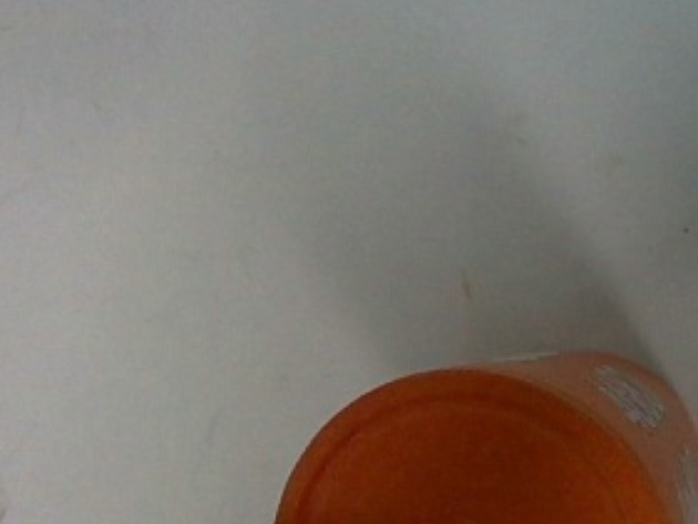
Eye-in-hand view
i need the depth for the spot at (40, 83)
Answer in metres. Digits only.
0.225
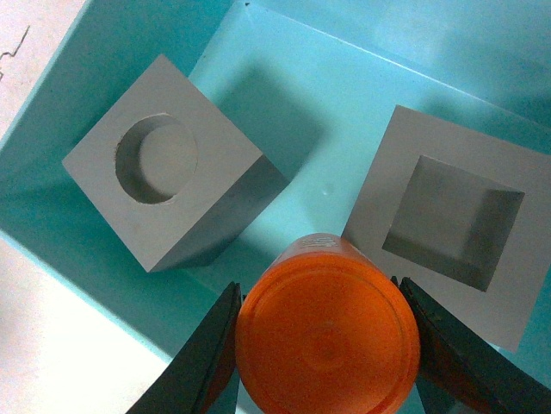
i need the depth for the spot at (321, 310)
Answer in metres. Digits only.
0.082
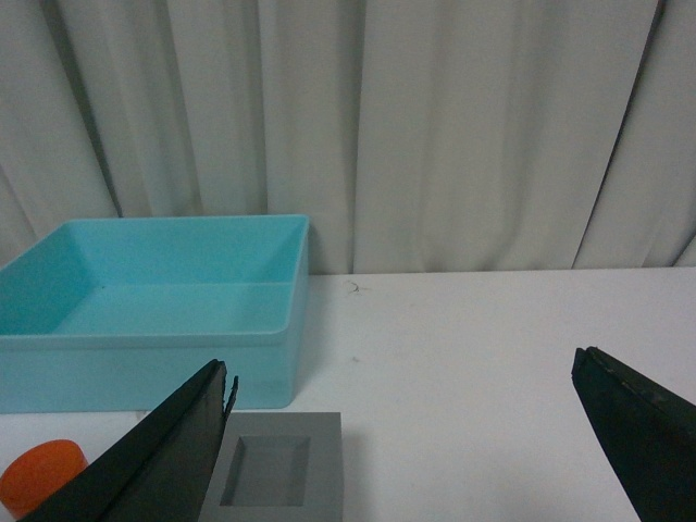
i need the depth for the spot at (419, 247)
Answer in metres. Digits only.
0.599
